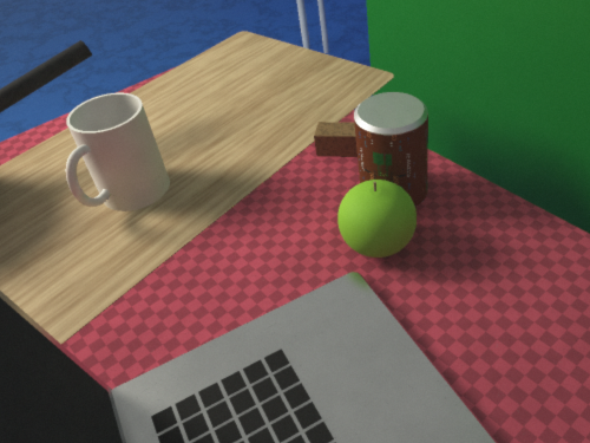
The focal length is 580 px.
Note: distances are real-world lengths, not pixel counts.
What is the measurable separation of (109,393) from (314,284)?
19.5cm

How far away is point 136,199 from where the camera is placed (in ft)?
2.21

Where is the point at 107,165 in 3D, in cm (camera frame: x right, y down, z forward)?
(-19.5, -5.9, 64.0)

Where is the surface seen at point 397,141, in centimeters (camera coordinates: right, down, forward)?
(9.7, -7.7, 54.9)

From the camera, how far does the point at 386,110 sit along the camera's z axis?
1.862ft

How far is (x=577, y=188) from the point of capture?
0.94 metres

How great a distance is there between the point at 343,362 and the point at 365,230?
12.0cm

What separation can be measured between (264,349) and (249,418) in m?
0.06

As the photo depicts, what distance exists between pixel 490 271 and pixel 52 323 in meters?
0.41

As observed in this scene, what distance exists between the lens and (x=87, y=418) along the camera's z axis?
418mm

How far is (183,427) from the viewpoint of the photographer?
46.5 cm

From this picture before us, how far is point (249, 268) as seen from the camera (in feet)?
1.94

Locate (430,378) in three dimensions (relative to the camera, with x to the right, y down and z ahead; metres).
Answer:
(0.107, 0.124, 0.459)

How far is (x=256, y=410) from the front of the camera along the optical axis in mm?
463

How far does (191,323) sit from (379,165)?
0.23 m

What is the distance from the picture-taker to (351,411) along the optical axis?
45.0cm

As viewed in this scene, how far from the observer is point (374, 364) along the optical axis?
0.48 metres
